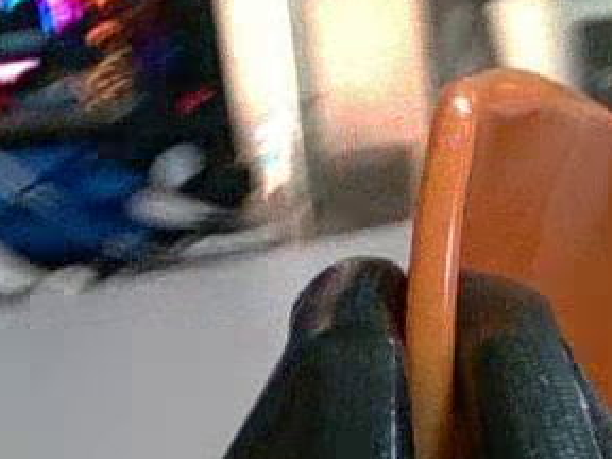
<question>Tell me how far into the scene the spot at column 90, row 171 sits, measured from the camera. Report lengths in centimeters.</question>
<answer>93.8cm</answer>
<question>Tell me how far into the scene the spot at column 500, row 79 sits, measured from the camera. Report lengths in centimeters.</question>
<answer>11.1cm</answer>
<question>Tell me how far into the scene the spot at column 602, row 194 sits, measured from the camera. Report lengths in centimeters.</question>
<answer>15.1cm</answer>
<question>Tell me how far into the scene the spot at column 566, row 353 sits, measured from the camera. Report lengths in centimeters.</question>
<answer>7.2cm</answer>
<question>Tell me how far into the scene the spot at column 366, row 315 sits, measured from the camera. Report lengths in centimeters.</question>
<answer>7.6cm</answer>
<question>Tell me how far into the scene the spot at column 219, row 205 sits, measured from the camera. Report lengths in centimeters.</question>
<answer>109.8cm</answer>
